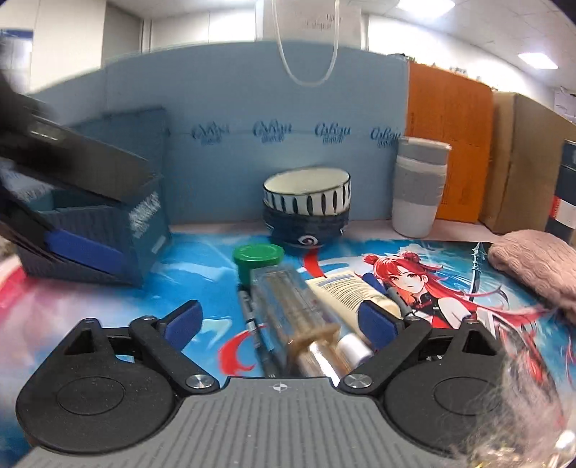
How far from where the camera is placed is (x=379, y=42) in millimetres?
2945

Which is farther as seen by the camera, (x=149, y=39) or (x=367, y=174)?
(x=149, y=39)

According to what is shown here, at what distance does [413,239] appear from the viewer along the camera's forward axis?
0.37 meters

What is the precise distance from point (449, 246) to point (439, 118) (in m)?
0.23

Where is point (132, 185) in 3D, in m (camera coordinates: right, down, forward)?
(-0.045, -0.016, 0.073)

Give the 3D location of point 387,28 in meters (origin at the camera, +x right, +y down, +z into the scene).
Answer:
(1.622, -3.114, 2.830)

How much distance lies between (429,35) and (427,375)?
4.78 metres

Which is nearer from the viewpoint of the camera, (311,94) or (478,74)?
(311,94)

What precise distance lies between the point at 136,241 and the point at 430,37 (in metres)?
4.74

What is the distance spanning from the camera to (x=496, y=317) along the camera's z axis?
205 millimetres

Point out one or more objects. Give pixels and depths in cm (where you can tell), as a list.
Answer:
- printed mat (202, 274): 28.6 cm
- green-lidded jar (257, 261): 23.4 cm
- clear bottle (295, 306)

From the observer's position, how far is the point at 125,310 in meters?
0.22

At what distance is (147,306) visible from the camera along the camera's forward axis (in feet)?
0.76

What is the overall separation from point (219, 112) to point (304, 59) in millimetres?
141

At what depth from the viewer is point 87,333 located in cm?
7.1

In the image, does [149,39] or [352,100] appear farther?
[149,39]

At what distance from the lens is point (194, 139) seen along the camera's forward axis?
351 mm

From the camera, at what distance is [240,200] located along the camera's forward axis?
1.307 ft
